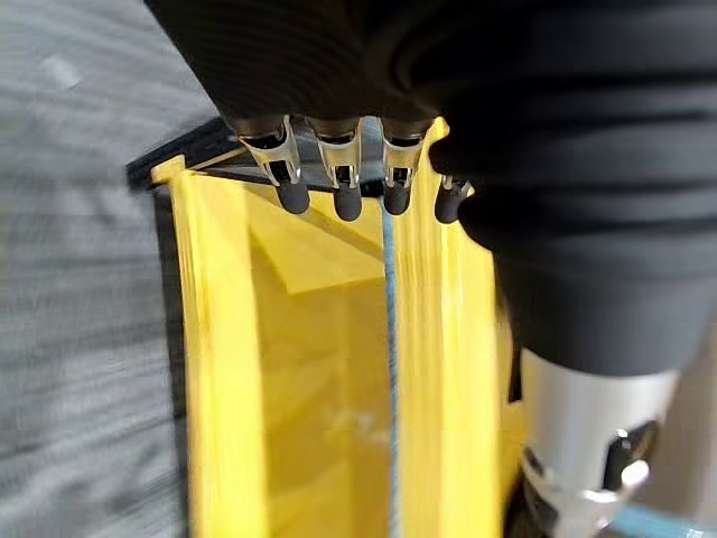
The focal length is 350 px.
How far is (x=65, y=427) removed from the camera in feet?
1.665

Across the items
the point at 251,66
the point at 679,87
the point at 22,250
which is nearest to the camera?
the point at 679,87

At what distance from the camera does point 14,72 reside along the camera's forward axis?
46.1 cm

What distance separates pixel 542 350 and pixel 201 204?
19.91 inches

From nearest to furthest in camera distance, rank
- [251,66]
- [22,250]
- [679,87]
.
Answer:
1. [679,87]
2. [251,66]
3. [22,250]

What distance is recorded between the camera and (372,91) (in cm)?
7.5

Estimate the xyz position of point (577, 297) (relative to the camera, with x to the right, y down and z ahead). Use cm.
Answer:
(3.5, 0.1, 5.7)

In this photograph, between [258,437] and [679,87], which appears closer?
[679,87]

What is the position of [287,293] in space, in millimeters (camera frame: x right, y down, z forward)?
(-130, 5, 588)

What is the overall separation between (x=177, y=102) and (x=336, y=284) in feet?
1.426

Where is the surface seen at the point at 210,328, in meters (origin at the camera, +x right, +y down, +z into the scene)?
(-0.216, 0.054, 0.491)

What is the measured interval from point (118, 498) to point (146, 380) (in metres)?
0.186

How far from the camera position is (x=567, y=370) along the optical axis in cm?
6.5

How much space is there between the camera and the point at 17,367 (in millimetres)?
463

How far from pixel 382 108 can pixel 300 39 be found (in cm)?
2.6

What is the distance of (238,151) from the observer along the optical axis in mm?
399

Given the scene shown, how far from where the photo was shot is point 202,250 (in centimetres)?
48.2

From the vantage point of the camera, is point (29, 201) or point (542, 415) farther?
point (29, 201)

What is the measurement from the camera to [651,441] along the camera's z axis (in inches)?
2.72

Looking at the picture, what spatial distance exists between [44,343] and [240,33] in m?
0.606

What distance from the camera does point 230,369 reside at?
1.684 ft

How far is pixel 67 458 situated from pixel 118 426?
0.071 m

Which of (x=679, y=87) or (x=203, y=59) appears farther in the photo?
(x=203, y=59)
